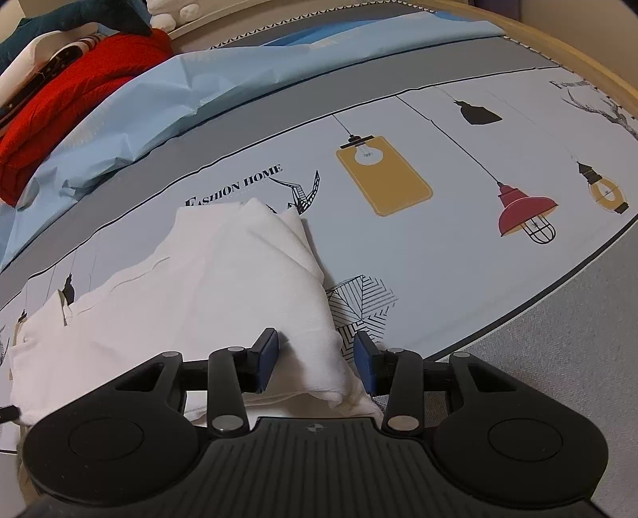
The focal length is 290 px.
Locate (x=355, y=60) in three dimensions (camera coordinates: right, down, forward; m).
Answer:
(0.073, -0.371, 0.447)

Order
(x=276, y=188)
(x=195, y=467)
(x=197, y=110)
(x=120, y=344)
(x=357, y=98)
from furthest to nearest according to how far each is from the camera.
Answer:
(x=197, y=110), (x=357, y=98), (x=276, y=188), (x=120, y=344), (x=195, y=467)

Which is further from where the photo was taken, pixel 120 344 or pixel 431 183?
pixel 431 183

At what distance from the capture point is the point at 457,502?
1.31 inches

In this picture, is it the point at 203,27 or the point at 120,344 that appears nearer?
the point at 120,344

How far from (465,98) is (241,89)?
1.159 feet

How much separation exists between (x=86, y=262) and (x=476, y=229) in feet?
1.573

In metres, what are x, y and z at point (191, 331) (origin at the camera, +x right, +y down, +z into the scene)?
(-0.081, 0.044, 0.183)

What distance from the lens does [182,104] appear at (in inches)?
16.93

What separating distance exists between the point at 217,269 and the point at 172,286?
0.053 meters

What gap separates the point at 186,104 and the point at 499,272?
513 mm

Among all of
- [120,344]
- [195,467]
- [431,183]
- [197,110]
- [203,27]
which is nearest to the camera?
[195,467]

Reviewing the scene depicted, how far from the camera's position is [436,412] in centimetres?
14.1

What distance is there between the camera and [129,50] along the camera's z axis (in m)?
0.446

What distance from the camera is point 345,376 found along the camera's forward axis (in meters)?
0.144

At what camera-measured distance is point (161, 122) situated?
0.439 m

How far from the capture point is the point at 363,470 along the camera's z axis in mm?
44

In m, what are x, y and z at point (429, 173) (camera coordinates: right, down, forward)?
(0.111, -0.089, 0.267)

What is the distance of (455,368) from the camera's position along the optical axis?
0.078 m

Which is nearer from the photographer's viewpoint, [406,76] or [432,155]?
[432,155]

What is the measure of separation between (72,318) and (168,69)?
44.3 cm

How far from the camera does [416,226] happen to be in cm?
23.9

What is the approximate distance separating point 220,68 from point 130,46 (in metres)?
0.308
